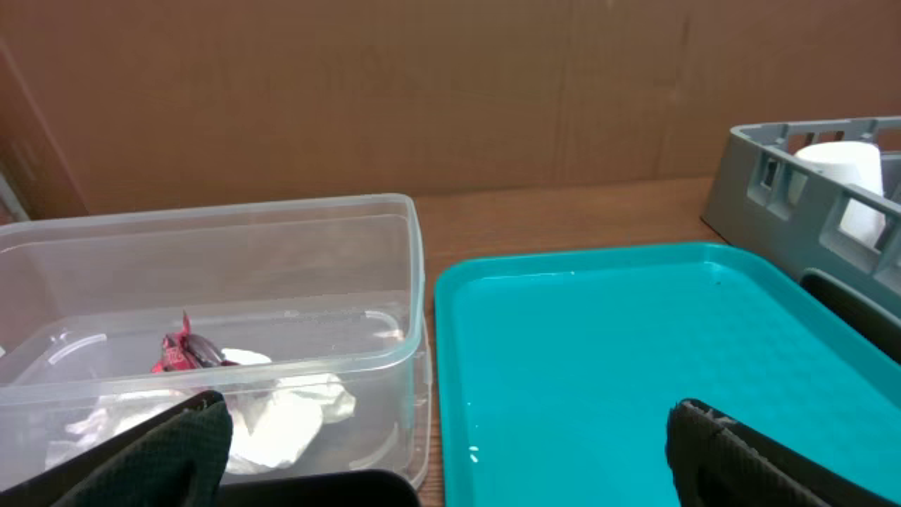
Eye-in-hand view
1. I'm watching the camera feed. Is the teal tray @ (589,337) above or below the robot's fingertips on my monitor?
The teal tray @ (589,337) appears above the robot's fingertips in the picture.
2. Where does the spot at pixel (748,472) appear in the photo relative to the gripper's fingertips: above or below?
In the photo, the spot at pixel (748,472) is below the gripper's fingertips.
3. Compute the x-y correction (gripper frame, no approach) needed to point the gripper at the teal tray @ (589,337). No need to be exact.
Go 4 in to the right and 6 in down.
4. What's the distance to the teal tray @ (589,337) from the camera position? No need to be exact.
14 in from the camera.
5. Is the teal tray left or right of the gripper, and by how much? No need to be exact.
From here, 4 in to the right.
